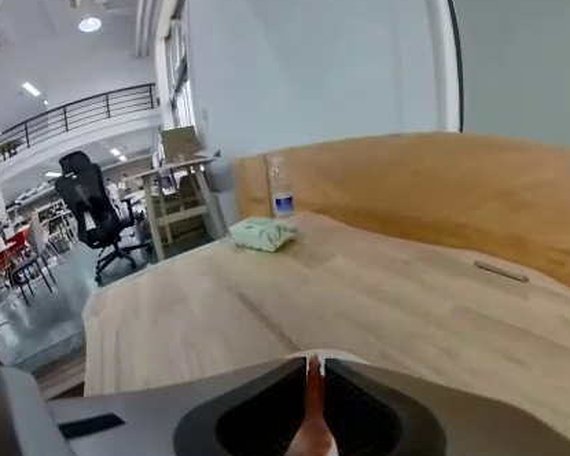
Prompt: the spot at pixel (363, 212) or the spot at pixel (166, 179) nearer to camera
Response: That would be the spot at pixel (363, 212).

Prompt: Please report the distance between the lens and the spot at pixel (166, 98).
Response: 478.8 cm from the camera.

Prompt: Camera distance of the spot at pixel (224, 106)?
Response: The spot at pixel (224, 106) sits about 150.6 cm away.

